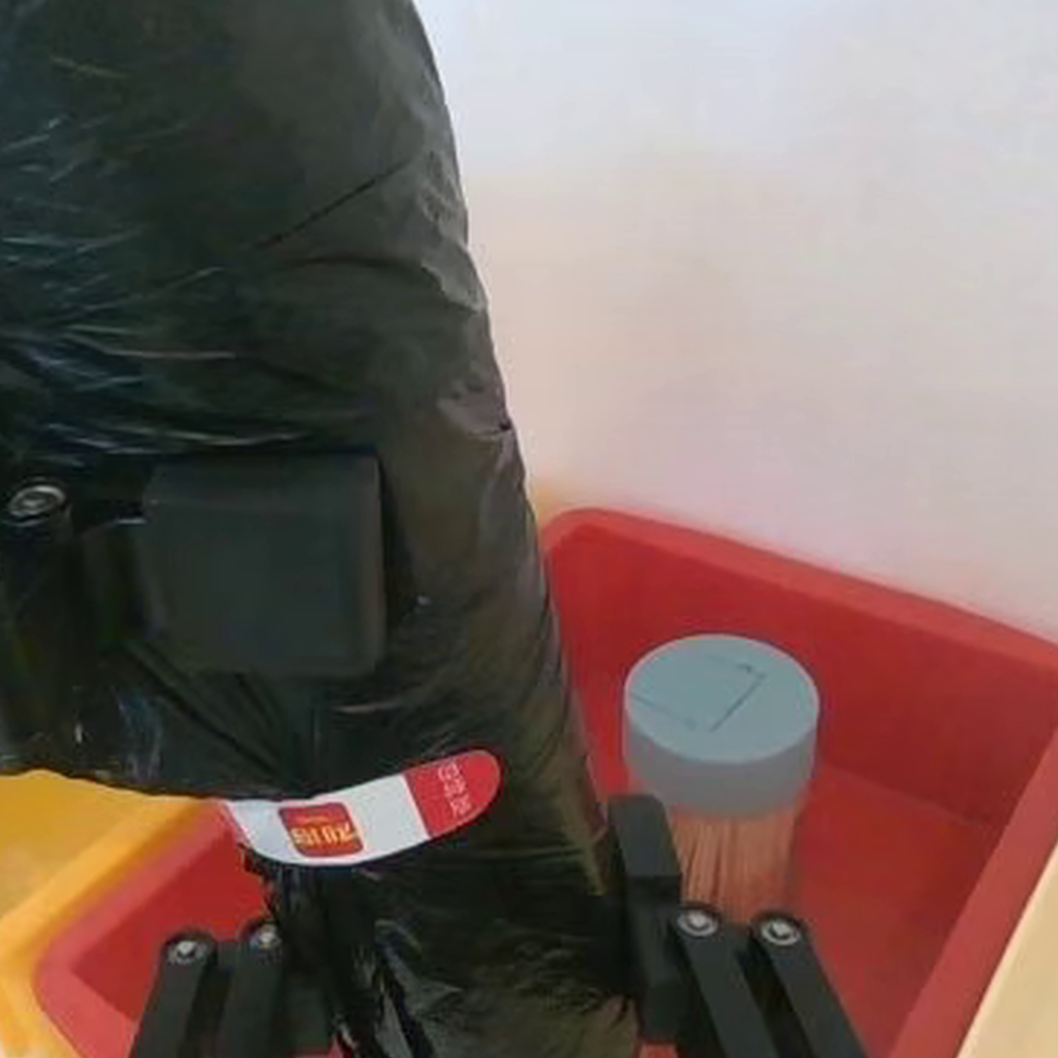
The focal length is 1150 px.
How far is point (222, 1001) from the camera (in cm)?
14.3
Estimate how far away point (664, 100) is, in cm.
34.0
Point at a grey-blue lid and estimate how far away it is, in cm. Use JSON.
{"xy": [722, 710], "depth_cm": 29.2}
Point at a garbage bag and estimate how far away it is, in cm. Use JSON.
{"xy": [140, 129], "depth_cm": 8.5}
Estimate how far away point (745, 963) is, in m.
0.147
